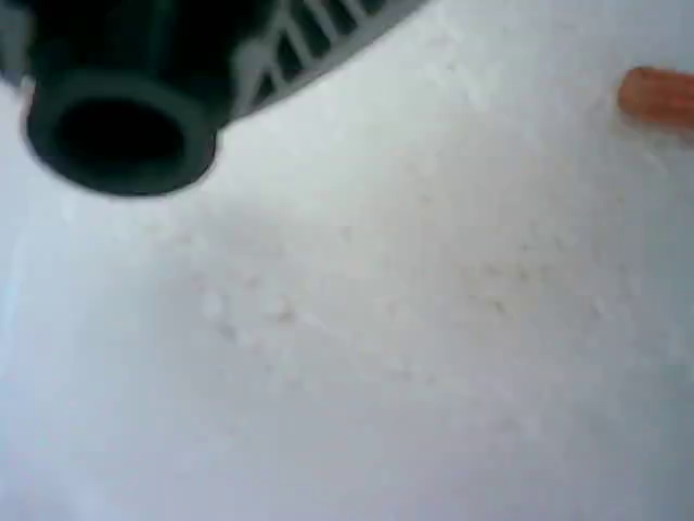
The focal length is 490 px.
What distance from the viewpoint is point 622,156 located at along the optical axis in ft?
0.513

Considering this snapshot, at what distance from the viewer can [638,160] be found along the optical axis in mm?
156

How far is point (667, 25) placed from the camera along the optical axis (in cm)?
14.5

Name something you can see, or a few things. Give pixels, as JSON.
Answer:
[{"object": "dark tube", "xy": [120, 130]}]

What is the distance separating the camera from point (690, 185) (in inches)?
6.15

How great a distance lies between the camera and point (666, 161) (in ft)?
0.509

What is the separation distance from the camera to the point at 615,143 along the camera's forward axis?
156 millimetres
